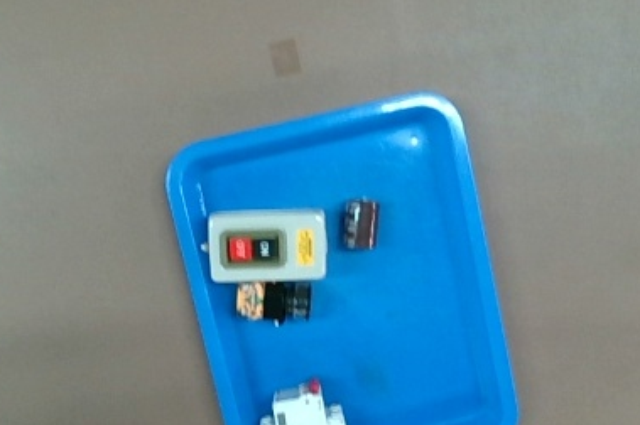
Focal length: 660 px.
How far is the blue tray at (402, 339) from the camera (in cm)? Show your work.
Real size ≈ 26.3 cm
Edge pixels: (202, 329), (490, 263)
Size in the image = √((490 - 202)² + (329 - 263)²) = 295 px
Distance = focal length · real size / size in the image = 660 · 26.3 / 295 = 58.8 cm
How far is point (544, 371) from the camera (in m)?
0.63
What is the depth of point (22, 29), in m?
0.58
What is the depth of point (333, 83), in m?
0.59
